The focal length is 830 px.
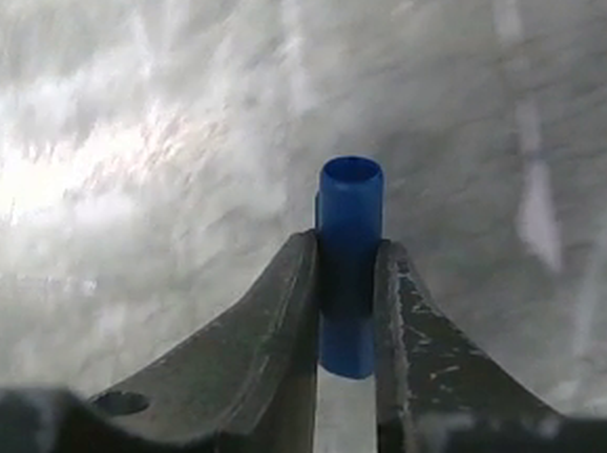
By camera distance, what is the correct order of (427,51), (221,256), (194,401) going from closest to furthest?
(194,401)
(427,51)
(221,256)

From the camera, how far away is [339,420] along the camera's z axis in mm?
188

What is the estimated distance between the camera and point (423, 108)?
15.8 cm

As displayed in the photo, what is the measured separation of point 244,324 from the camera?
0.333 feet

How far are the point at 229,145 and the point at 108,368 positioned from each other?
5.8cm

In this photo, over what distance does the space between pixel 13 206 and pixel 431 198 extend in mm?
84

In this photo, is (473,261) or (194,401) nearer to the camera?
(194,401)

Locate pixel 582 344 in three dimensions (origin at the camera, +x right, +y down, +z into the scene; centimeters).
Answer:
(6.1, 2.6, 17.8)

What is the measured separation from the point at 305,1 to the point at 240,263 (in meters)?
0.056

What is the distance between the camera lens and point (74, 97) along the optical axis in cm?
16.1

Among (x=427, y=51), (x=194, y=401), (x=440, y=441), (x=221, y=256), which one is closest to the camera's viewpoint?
(x=440, y=441)

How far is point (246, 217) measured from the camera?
0.555ft

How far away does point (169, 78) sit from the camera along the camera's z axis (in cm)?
15.8

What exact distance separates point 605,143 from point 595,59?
18 mm

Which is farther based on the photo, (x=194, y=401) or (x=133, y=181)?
(x=133, y=181)

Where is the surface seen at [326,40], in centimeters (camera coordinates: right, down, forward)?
(0.4, -3.5, 15.3)

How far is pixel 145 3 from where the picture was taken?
0.500ft

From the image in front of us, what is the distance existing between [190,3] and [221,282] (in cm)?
5.8

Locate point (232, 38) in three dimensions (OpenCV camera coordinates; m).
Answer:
(-0.013, -0.035, 0.154)

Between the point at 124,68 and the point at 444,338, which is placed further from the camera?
the point at 124,68

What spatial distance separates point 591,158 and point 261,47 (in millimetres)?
69

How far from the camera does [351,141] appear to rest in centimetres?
16.1

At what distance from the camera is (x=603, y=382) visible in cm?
18.1
